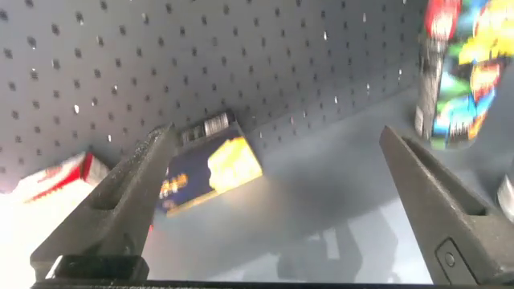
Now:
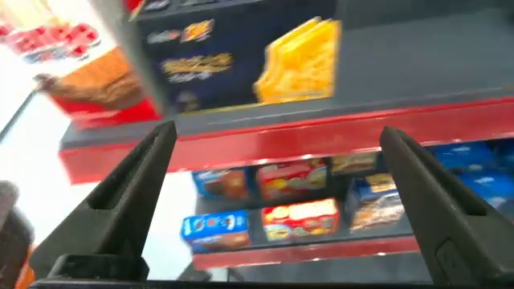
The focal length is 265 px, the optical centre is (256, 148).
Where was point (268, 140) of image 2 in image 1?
out of view
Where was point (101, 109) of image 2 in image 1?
out of view
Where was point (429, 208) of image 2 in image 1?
on the gripper
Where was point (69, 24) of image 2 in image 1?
out of view
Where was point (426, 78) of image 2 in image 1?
out of view
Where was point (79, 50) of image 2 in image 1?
out of view
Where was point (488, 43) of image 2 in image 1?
hidden
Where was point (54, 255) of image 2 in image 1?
on the gripper
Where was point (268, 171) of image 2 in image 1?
out of view
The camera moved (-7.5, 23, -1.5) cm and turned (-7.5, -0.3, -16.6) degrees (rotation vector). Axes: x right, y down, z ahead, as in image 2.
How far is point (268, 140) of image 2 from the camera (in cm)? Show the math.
Match in image 1: out of view, so can't triangulate
Depth ≈ 26.9 cm
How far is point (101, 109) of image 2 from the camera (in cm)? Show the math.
Match in image 1: out of view, so can't triangulate
Depth ≈ 27.4 cm
